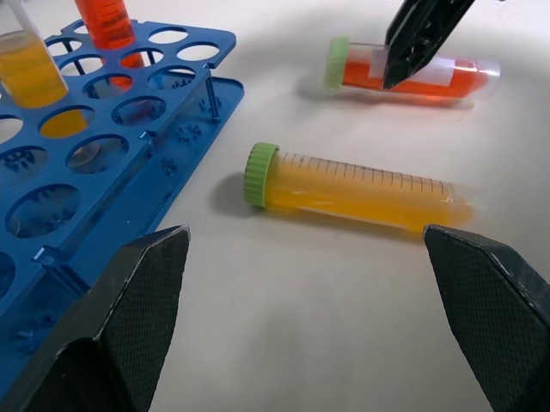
The yellow tube at pixel (284, 182) is approximately 1.1 inches in width.
Tip to tip, the yellow tube at pixel (284, 182) measures about 4.4 inches.
Along the camera's viewing axis, the orange-filled tube at pixel (356, 64) is 9.3 inches out.
From the orange-filled tube at pixel (356, 64) to the blue rack at pixel (90, 190) it is 7.5 inches.
